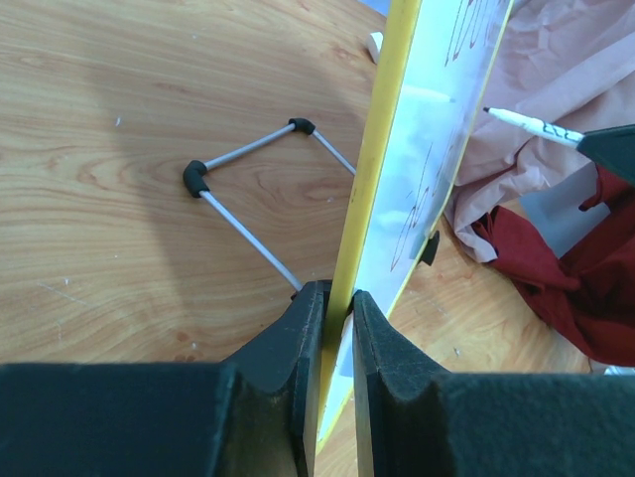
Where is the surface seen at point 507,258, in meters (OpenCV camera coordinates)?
(0.224, 0.024, 0.492)

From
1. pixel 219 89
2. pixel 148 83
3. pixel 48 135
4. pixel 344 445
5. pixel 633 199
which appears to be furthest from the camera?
pixel 633 199

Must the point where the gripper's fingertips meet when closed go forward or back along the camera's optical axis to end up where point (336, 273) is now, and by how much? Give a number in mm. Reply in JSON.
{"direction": "back", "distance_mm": 22}

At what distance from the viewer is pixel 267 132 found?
1.108 feet

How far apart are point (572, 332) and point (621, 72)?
1.026ft

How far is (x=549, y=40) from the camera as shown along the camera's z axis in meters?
0.504

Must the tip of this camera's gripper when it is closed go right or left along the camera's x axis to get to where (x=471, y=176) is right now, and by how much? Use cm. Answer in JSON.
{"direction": "right", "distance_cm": 16.6}

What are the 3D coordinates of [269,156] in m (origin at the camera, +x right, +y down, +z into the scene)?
(-0.036, -0.061, 0.324)

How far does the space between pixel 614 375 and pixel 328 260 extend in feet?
0.917

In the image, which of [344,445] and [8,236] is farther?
[344,445]

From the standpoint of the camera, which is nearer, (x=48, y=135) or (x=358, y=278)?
(x=358, y=278)

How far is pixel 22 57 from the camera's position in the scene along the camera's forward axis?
22.7 centimetres

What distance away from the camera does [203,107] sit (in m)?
0.301

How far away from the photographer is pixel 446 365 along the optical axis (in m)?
0.348

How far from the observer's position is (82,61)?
251mm

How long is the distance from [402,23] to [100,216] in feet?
0.578

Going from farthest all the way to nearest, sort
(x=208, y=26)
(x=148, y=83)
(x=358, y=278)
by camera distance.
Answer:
(x=208, y=26) > (x=148, y=83) > (x=358, y=278)

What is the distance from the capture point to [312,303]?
0.396ft

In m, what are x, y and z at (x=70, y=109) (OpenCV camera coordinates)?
(-0.129, -0.067, 0.231)

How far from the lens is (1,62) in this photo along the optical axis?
8.59 inches

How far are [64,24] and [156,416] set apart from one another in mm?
295

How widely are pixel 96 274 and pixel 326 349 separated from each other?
0.121 metres

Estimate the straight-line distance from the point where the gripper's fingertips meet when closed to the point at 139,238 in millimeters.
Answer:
123

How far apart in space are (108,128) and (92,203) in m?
0.052

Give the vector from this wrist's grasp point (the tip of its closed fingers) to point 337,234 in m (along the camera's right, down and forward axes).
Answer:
(0.009, -0.023, 0.186)

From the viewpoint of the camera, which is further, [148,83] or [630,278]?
[630,278]

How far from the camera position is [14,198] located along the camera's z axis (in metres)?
0.191
